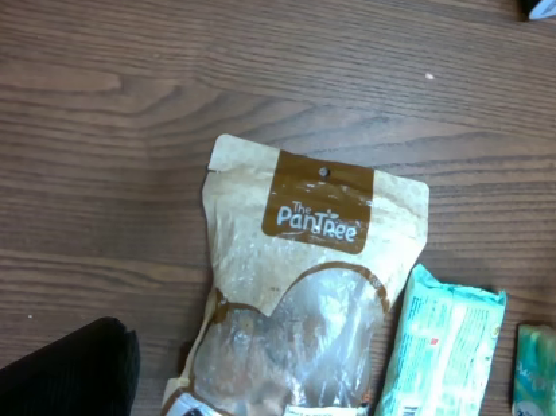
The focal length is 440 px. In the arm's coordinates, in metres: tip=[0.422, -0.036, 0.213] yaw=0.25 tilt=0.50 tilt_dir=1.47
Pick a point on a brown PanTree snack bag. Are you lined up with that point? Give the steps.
Brown PanTree snack bag: at (319, 222)
Spot straight below the gripper: (285, 246)
Offset right in the image ≈ 0.022 m
Offset up in the image ≈ 0.015 m
Image right, in the arm's axes = (cos(yaw), sin(yaw)) = (cos(0.25), sin(0.25)) = (0.969, 0.247)
Image up, in the arm's axes = (-sin(yaw), cos(yaw)) = (-0.247, 0.969)
Move = offset right · image right + offset up · image up = 0.022 · (0.969, 0.247) + 0.015 · (-0.247, 0.969) = (0.018, 0.020) m
Target = tip + move = (0.422, -0.036) + (0.018, 0.020) = (0.440, -0.016) m
Distance to move = √(0.018² + 0.020²) = 0.027 m
Lined up (within 0.02 m)? 0.027 ≥ 0.02, so no
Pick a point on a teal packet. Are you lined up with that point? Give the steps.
Teal packet: at (451, 319)
Spot straight below the gripper: (285, 246)
Offset right in the image ≈ 0.115 m
Offset up in the image ≈ -0.053 m
Image right, in the arm's axes = (cos(yaw), sin(yaw)) = (cos(0.25), sin(0.25)) = (0.969, 0.247)
Image up, in the arm's axes = (-sin(yaw), cos(yaw)) = (-0.247, 0.969)
Move = offset right · image right + offset up · image up = 0.115 · (0.969, 0.247) + (-0.053) · (-0.247, 0.969) = (0.125, -0.023) m
Target = tip + move = (0.422, -0.036) + (0.125, -0.023) = (0.547, -0.059) m
Distance to move = √(0.125² + (-0.023)²) = 0.127 m
Lined up (within 0.02 m)? 0.127 ≥ 0.02, so no
